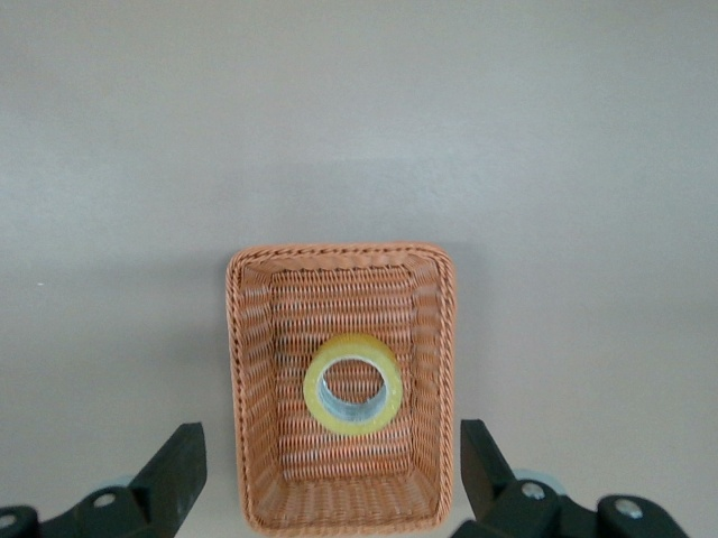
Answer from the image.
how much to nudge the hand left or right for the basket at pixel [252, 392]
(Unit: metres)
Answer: Left by 0.111 m.
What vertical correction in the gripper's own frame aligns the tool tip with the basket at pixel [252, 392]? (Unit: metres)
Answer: Down by 0.119 m.
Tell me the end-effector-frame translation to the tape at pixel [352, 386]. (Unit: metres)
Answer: Right by 0.003 m / down by 0.126 m / forward by 0.363 m.
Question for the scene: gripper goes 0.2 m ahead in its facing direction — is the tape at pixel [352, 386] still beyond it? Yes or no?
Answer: Yes.
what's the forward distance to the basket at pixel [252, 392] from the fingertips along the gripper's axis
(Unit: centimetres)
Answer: Approximately 32.4 cm.
